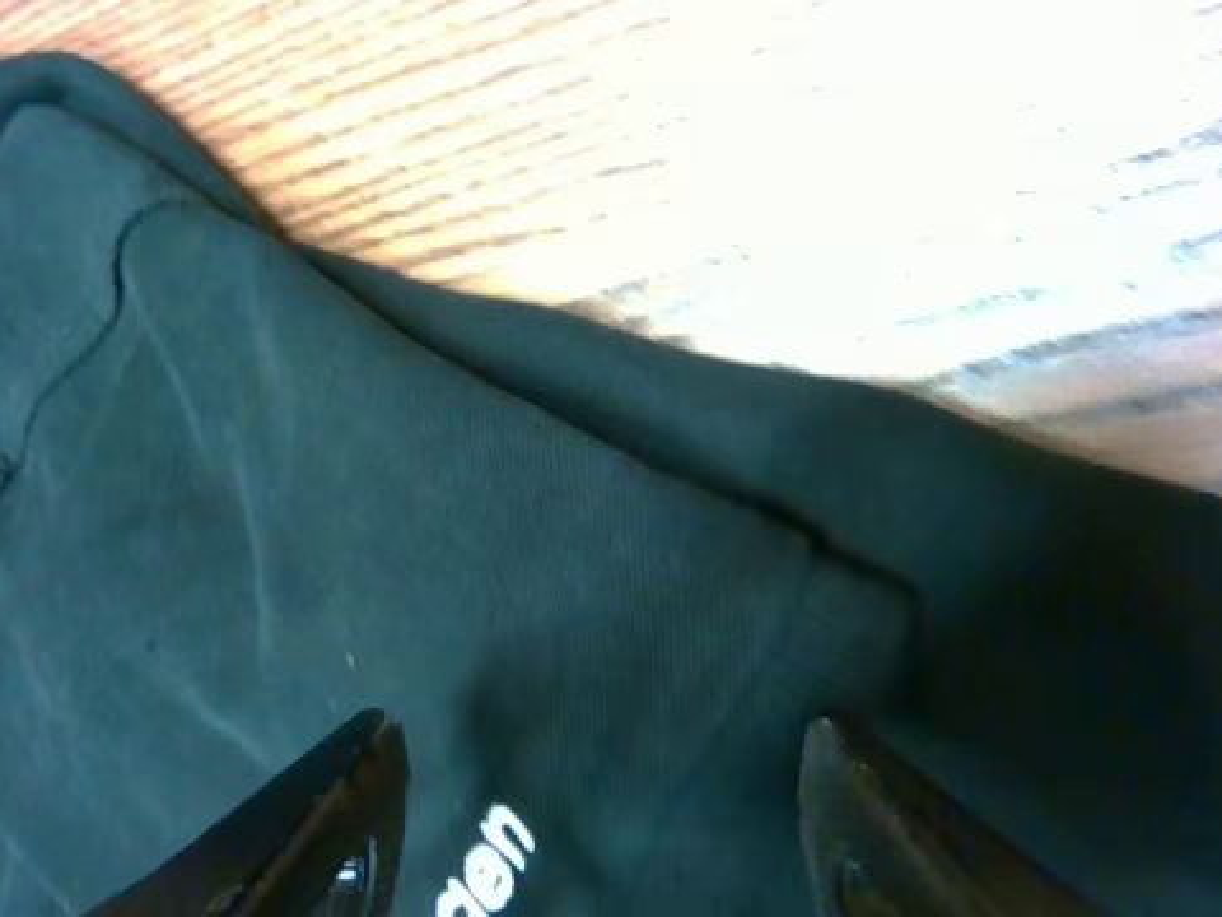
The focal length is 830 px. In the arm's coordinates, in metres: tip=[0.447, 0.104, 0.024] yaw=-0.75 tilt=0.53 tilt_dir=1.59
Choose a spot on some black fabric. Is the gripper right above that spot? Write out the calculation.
Black fabric: pixel (238, 487)
Spot straight below the gripper: (634, 723)
Error right in the image ≈ -0.078 m
Error up in the image ≈ 0.027 m
Image right, in the arm's axes = (cos(yaw), sin(yaw)) = (cos(-0.75), sin(-0.75)) = (0.732, -0.682)
Image up, in the arm's axes = (-sin(yaw), cos(yaw)) = (0.682, 0.732)
Move = error right × image right + error up × image up = -0.078 × (0.732, -0.682) + 0.027 × (0.682, 0.732) = (-0.039, 0.073) m
New position = tip + move = (0.447, 0.104) + (-0.039, 0.073) = (0.408, 0.177) m
Length of the move = √((-0.039)² + 0.073²) = 0.083 m
Lined up (within 0.02 m)? 0.083 ≥ 0.02, so no
